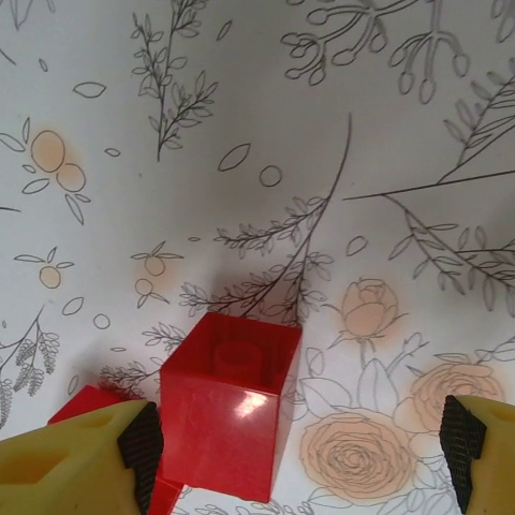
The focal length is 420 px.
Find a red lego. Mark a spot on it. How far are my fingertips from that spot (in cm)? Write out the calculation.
Where the fingertips would meet: pixel (301, 416), depth ≈ 9.3 cm
Red lego: pixel (222, 380), depth ≈ 10.2 cm
Ahead = object depth − fingertip depth = 10.2 − 9.3 = 0.9 cm
Right of the fingertips ≈ -1.9 cm
Down from the fingertips ≈ -0.6 cm
Total distance = √(ahead² + right² + down²) = √(0.9² + (-1.9)² + (-0.6)²) = 2.2 cm
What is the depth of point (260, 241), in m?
0.12
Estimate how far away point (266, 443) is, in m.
0.10
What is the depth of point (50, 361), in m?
0.15
